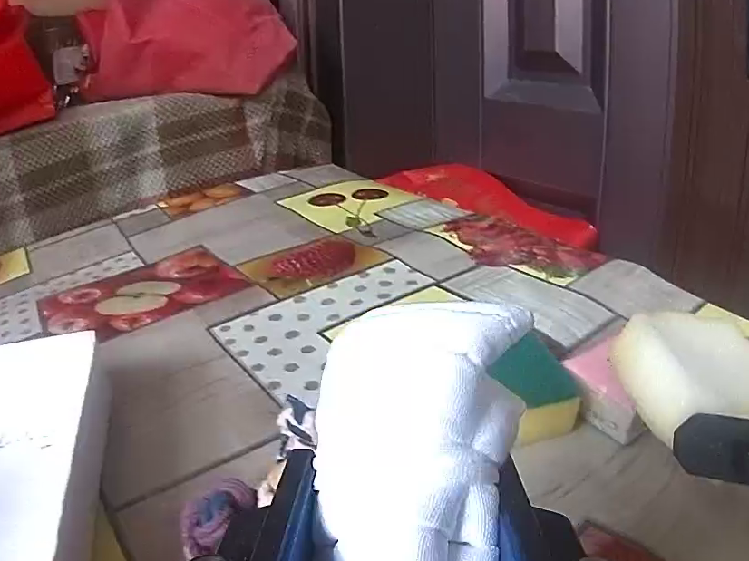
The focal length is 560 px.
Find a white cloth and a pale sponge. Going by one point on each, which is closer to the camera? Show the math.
White cloth: pixel (418, 467), depth ~ 9.3 cm
Pale sponge: pixel (697, 376), depth ~ 15.8 cm
Comparison: 9.3 < 15.8
Closer to the camera: white cloth
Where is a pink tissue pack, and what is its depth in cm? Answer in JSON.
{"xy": [602, 391], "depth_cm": 24.9}
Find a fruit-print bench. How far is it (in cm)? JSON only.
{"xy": [187, 376], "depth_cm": 30.8}
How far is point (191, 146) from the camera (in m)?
0.66
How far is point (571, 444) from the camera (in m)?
0.25
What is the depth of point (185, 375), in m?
0.31
